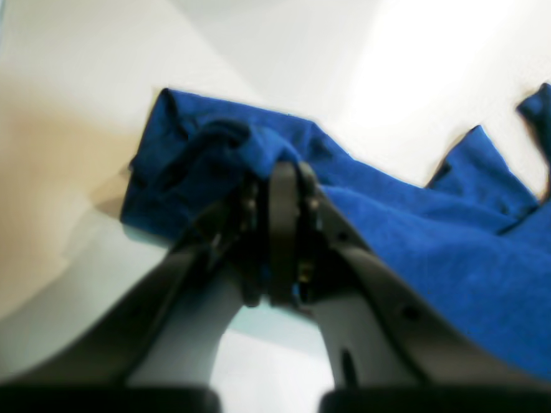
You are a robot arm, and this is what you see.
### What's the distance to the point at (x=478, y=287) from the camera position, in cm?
22.0

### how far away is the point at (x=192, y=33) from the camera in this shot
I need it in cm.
23.2

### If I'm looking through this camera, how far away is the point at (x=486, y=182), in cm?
27.8

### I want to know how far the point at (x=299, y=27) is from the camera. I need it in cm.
27.2

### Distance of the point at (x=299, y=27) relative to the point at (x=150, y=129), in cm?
15.6

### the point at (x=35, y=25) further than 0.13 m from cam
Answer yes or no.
yes

